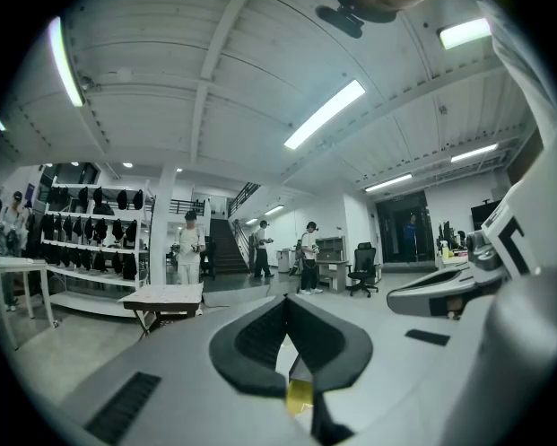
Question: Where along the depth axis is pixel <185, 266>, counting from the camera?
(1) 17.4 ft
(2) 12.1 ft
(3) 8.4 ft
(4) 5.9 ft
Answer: 4

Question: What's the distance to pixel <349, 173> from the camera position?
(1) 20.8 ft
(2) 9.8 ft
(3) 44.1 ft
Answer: 2

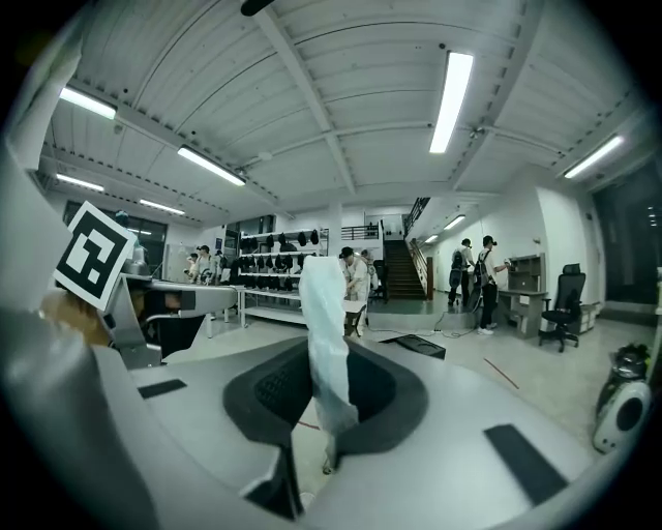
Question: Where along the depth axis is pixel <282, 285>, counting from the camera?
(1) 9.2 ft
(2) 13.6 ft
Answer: 1

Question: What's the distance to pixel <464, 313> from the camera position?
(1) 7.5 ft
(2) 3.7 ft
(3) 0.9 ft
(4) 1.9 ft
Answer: 1

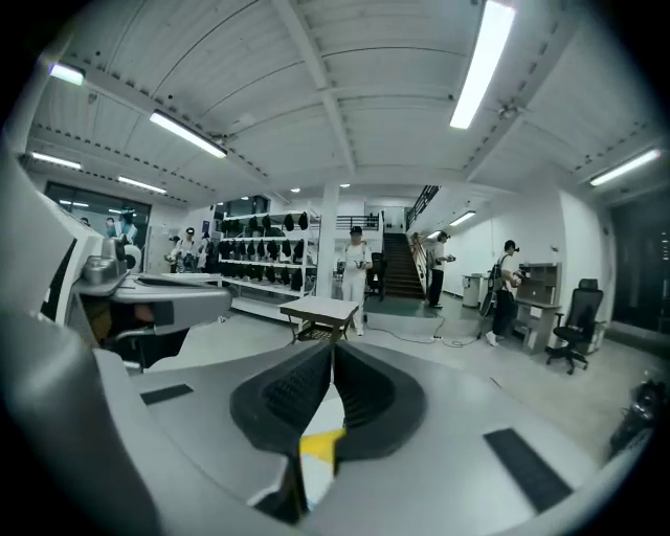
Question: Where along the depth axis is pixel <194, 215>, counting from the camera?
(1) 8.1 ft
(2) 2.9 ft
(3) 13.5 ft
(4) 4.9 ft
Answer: 3

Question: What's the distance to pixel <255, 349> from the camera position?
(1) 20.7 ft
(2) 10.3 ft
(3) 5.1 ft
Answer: 3

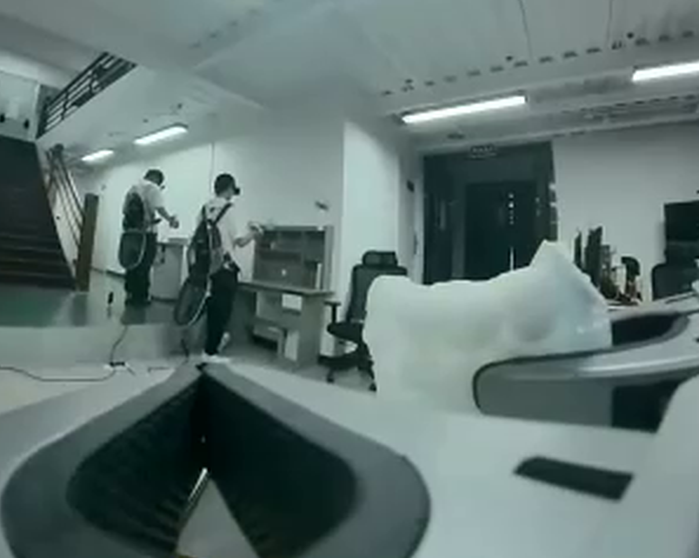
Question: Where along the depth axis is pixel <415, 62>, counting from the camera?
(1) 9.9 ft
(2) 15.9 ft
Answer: 1

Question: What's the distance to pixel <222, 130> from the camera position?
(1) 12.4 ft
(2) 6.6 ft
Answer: 1

